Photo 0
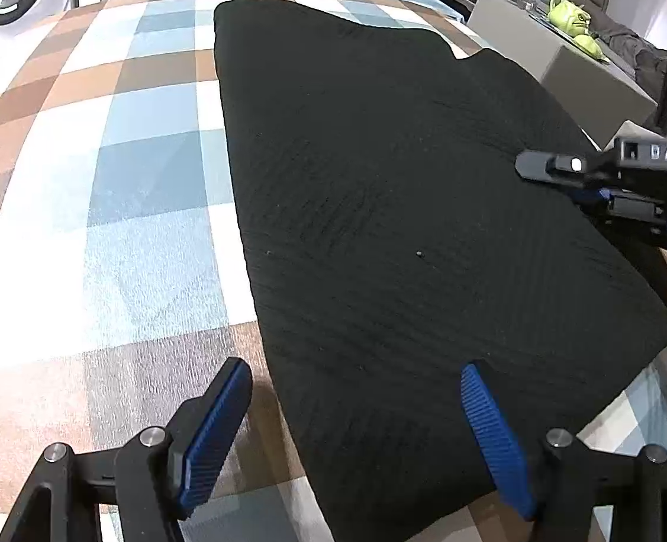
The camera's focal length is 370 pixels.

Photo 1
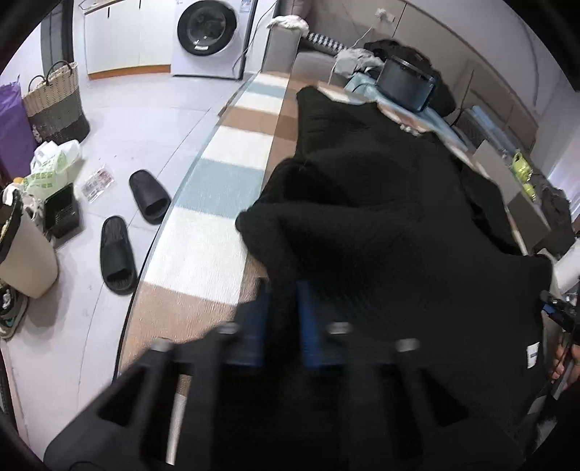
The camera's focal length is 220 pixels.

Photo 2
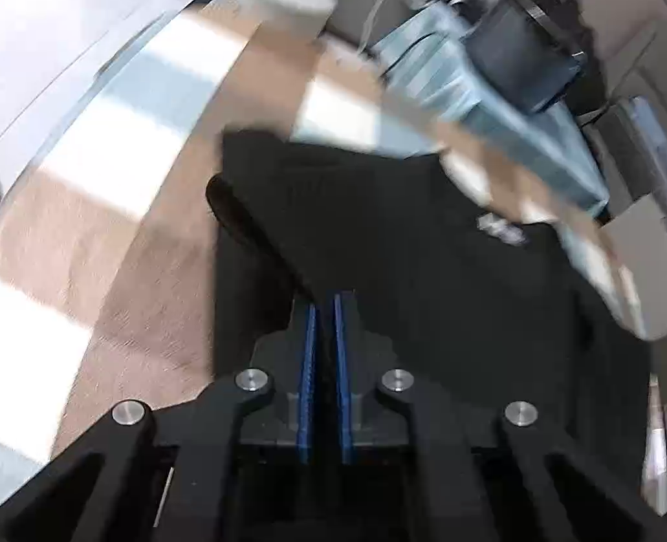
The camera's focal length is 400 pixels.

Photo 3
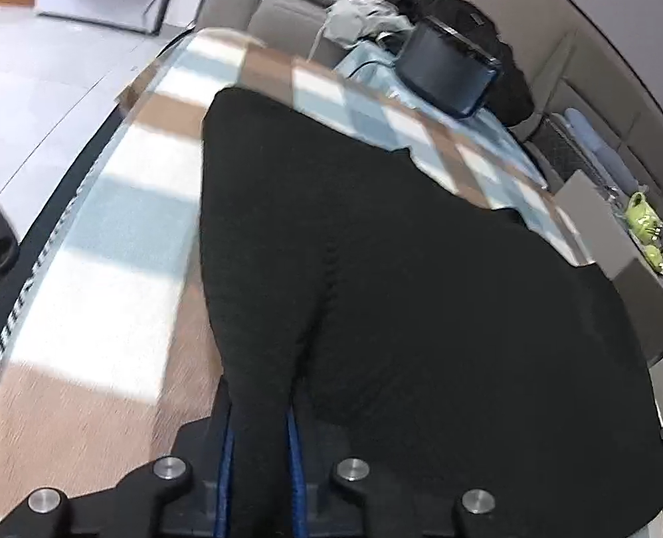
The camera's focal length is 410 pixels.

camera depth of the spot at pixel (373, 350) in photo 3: 7.8 inches.
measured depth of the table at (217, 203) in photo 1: 6.8 inches.
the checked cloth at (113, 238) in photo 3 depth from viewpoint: 7.3 inches.
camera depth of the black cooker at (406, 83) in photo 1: 29.8 inches.
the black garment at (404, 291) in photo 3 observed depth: 9.3 inches.
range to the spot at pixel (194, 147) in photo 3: 10.7 inches.
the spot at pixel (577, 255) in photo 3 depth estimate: 23.2 inches.
